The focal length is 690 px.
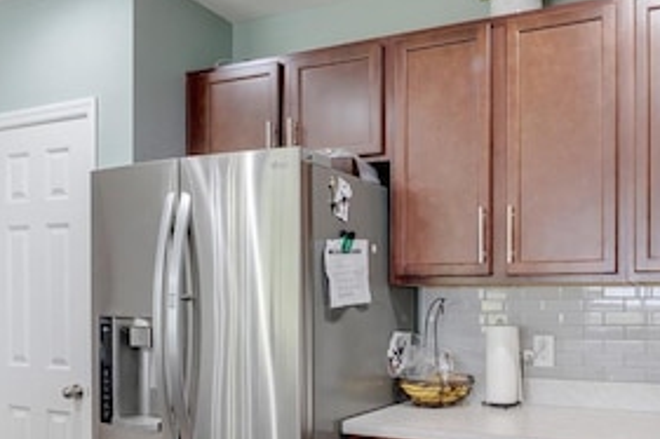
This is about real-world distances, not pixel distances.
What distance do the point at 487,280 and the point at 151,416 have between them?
4.17 ft

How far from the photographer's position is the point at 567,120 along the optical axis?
7.51ft

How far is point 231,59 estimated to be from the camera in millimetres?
3531

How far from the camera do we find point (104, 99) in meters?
3.01

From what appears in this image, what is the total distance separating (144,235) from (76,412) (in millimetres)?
1007

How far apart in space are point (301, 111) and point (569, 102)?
1.05 meters

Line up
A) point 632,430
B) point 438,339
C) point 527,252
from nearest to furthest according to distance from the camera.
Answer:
point 632,430
point 527,252
point 438,339

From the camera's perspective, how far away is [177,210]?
237 cm

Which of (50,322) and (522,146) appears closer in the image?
(522,146)

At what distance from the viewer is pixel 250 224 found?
223cm

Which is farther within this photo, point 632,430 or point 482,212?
point 482,212

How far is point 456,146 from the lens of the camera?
8.14 feet

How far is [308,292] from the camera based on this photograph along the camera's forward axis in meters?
2.14

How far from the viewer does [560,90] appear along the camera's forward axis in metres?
2.31

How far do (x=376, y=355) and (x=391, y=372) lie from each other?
0.42 ft

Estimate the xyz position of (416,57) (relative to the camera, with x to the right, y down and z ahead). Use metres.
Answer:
(0.33, -0.58, 2.60)

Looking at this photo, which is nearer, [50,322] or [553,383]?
[553,383]

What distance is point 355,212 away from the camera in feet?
7.89

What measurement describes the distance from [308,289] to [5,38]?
83.3 inches

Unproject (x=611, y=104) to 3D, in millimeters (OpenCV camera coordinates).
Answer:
(921, -367, 2217)

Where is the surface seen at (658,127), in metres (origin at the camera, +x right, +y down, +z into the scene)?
(1.05, -0.29, 2.13)

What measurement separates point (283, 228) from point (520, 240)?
81 centimetres

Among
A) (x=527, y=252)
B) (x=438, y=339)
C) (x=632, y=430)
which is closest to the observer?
(x=632, y=430)
